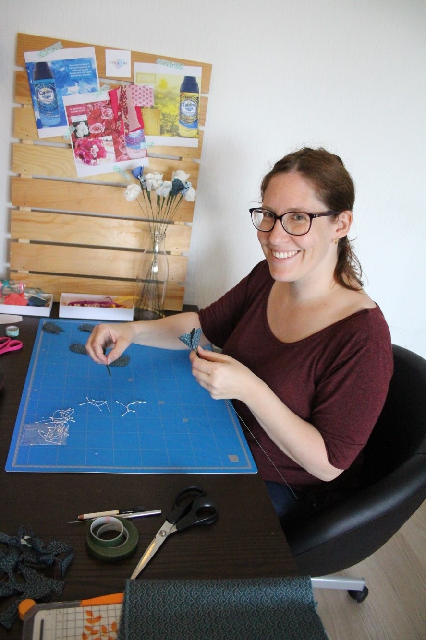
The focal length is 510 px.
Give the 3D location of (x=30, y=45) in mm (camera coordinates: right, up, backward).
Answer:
(-587, 882, -1646)

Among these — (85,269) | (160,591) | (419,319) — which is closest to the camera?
(160,591)

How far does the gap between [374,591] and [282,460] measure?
84 centimetres

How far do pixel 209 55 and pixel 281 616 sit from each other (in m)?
1.68

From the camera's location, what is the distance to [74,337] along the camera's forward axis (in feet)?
4.98

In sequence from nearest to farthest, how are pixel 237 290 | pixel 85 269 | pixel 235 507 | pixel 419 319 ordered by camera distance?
pixel 235 507 → pixel 237 290 → pixel 85 269 → pixel 419 319

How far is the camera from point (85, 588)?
759 millimetres

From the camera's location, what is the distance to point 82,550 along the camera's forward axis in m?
0.82

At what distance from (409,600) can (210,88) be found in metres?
1.87

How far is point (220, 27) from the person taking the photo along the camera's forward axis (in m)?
1.73

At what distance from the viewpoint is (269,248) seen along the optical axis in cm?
122

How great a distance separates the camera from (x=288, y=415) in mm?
1097

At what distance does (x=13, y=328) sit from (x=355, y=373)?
3.18 ft

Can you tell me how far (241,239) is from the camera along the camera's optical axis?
2037mm

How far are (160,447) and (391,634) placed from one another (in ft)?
3.55

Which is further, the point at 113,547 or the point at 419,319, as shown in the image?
the point at 419,319

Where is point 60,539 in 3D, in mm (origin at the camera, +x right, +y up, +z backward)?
(-246, -356, -829)

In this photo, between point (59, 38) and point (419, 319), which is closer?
point (59, 38)

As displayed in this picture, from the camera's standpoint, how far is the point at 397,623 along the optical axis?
1.62 m

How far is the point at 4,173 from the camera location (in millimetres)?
1795

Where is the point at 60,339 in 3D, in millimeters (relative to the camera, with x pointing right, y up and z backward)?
(-445, -58, -1493)

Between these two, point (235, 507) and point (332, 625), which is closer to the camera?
point (235, 507)

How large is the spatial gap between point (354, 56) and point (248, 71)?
40 centimetres
